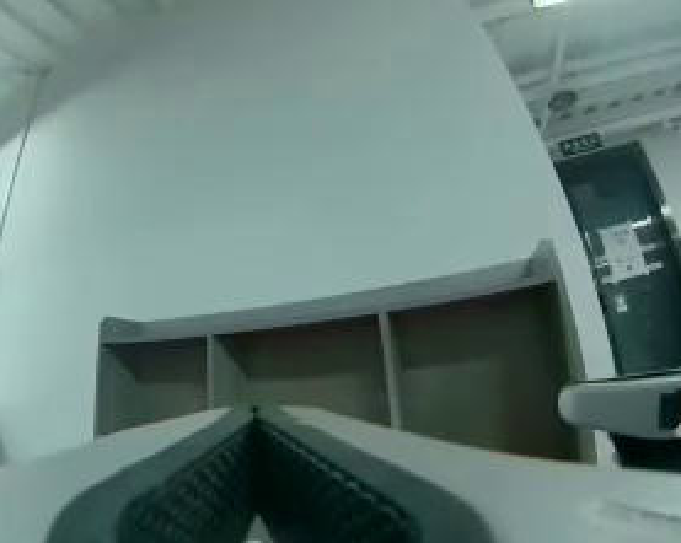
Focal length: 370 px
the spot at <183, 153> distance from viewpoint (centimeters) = 96
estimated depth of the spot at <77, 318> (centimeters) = 93
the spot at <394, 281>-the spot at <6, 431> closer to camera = spot at <394, 281>
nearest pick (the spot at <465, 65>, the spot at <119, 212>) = spot at <465, 65>
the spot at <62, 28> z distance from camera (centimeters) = 130
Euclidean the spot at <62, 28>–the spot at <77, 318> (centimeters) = 158
